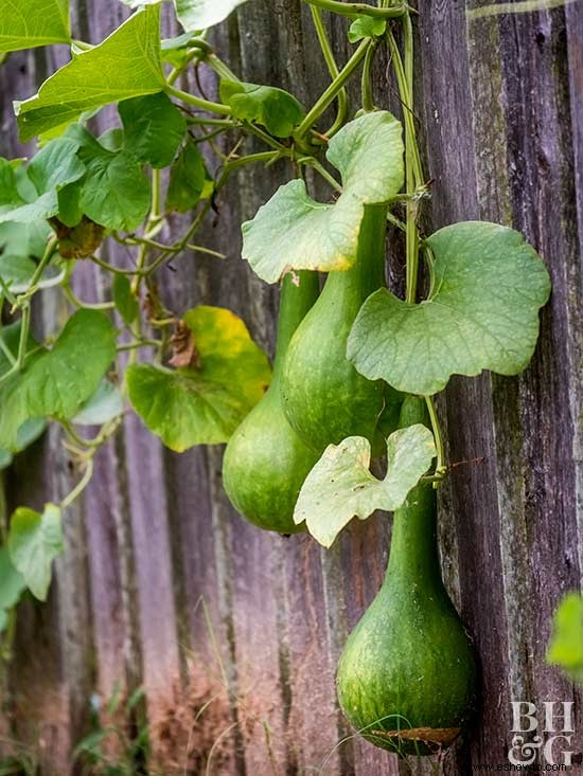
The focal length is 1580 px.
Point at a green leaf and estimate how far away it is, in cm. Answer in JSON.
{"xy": [456, 312], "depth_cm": 141.3}
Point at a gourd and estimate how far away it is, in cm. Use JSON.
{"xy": [410, 642], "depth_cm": 146.4}
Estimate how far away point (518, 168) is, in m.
1.450
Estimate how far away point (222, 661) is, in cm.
203.0
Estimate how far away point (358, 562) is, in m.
1.753
